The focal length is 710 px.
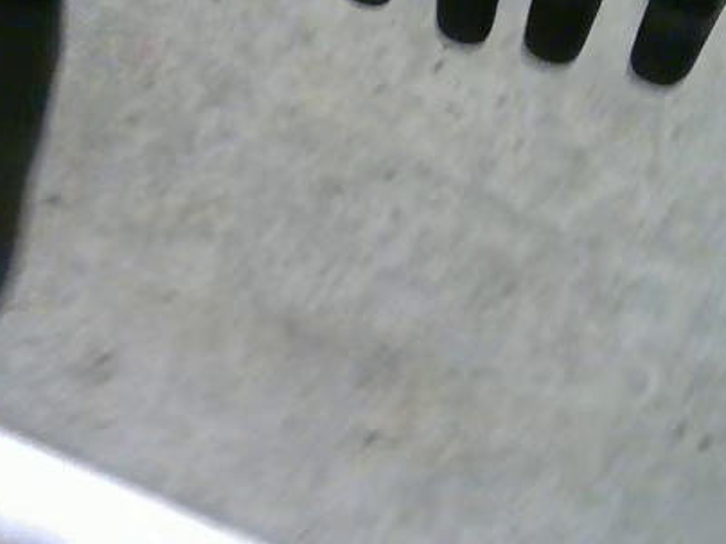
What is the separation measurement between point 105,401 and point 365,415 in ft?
0.62

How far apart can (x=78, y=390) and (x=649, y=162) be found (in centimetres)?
44.4

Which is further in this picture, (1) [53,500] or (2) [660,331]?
(2) [660,331]

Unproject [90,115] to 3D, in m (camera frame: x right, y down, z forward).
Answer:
(-0.190, -0.109, 0.489)

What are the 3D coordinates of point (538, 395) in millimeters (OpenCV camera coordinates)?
(129, 91, 525)

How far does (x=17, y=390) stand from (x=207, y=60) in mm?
273

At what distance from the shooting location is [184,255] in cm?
50.1

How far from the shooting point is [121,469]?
1.678 ft

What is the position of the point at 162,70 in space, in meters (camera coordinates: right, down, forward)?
(-0.140, -0.140, 0.489)

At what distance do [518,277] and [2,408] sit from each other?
0.39 m

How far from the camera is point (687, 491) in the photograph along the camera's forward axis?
0.54 metres

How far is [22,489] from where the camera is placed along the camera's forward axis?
44.1 cm

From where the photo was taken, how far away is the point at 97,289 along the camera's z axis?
49.9 cm

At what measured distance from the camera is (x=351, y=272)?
509 mm

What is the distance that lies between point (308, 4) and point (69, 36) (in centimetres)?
16.7

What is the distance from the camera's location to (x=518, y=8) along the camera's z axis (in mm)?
500

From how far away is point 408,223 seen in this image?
0.51 m

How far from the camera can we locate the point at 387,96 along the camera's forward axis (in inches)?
19.67

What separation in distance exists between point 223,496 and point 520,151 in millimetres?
331
